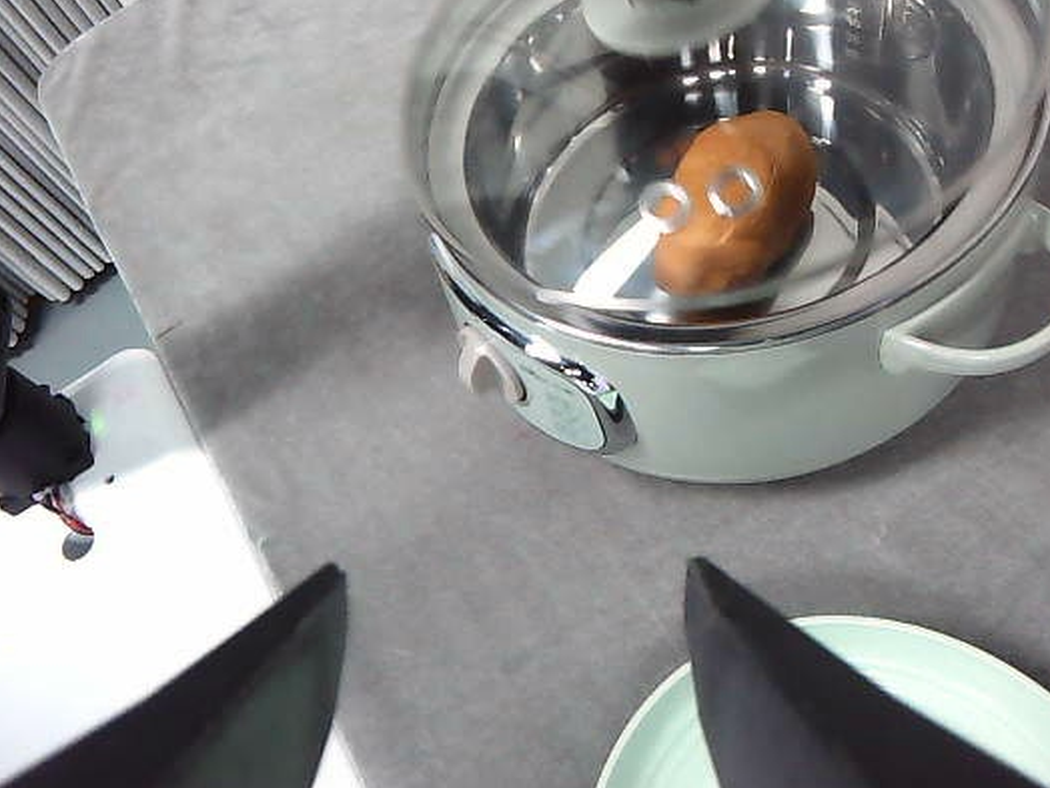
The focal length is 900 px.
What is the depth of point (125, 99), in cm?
67.0
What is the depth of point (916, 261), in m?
0.30
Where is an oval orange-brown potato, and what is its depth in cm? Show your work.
Location: (720, 255)
Opposite edges: (719, 291), (764, 112)
Span in the image = √((764 - 719)² + (291 - 112)²) = 185 px
Actual span ≈ 8.1 cm
Distance from the camera = focal length · actual span / span in the image = 900 · 8.1 / 185 = 39.4 cm
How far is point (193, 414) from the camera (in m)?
0.52
